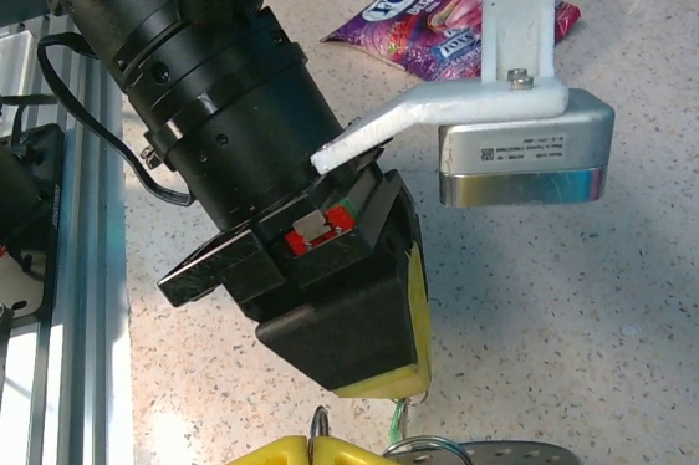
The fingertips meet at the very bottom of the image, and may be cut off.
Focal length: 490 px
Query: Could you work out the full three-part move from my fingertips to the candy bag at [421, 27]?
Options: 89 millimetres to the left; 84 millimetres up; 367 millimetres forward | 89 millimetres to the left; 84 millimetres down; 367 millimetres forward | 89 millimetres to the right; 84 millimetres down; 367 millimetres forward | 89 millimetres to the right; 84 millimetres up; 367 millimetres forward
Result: 89 millimetres to the right; 84 millimetres up; 367 millimetres forward
